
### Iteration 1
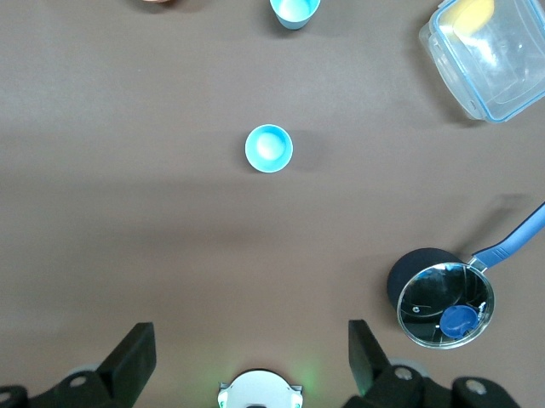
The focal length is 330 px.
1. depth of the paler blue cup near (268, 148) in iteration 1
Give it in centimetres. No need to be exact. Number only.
59

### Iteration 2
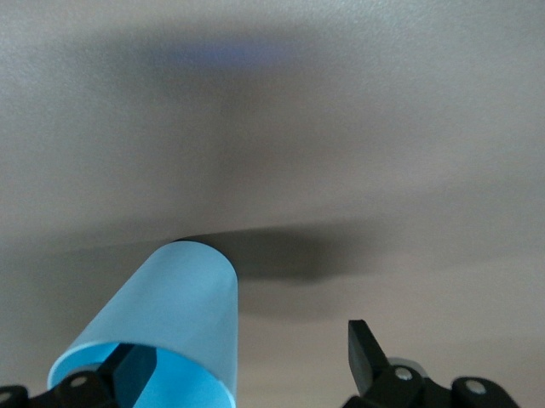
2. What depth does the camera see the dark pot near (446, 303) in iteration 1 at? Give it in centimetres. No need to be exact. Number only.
60
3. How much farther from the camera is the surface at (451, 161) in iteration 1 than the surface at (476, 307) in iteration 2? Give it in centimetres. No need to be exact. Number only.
39

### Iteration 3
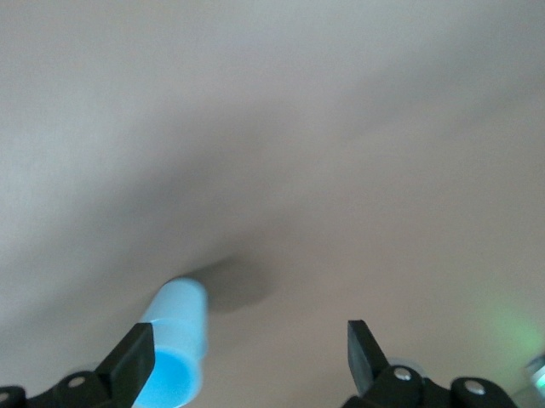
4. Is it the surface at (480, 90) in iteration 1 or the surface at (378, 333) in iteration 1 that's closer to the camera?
surface at (480, 90) in iteration 1
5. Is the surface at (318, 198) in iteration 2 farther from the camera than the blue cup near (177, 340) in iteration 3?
no
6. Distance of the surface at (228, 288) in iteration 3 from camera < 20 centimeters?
no
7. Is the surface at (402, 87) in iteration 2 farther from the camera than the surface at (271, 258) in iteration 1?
no
